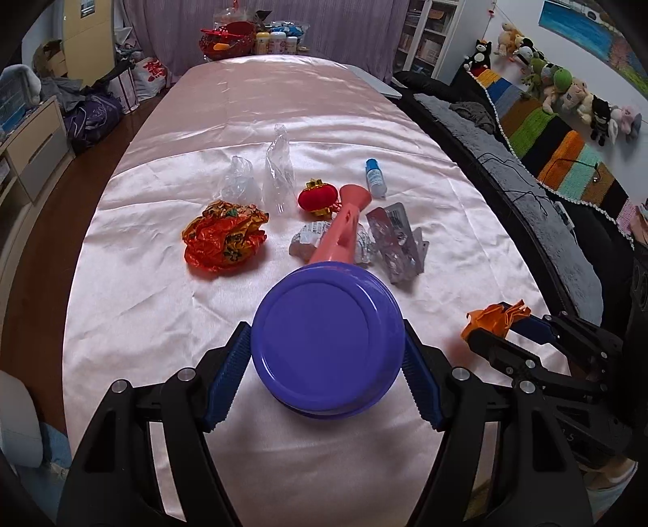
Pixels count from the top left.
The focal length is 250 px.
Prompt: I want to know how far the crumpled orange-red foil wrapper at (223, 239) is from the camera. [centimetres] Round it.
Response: 17

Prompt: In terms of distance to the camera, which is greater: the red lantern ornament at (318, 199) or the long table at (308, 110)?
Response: long table

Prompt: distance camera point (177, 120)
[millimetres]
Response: 318

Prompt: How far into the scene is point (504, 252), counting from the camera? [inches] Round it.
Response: 10

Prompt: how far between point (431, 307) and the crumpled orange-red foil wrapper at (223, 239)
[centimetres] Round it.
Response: 18

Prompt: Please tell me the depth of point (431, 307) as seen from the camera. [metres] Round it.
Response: 0.20

